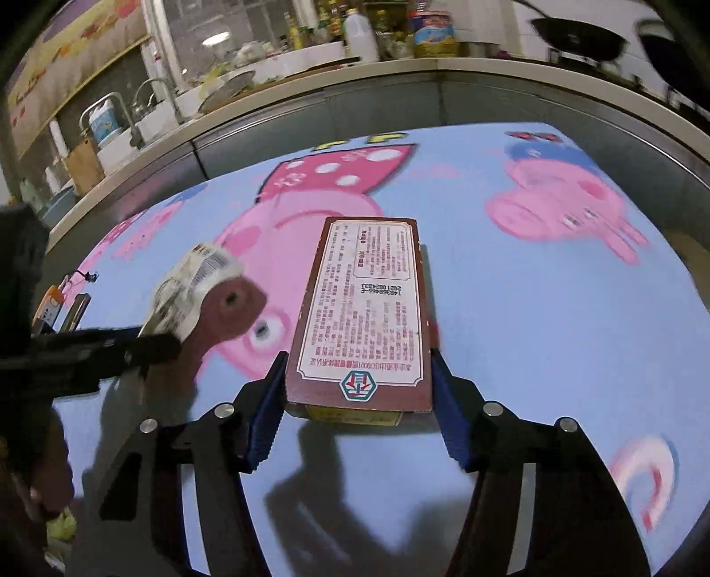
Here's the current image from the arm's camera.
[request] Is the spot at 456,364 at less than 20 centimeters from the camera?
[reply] yes
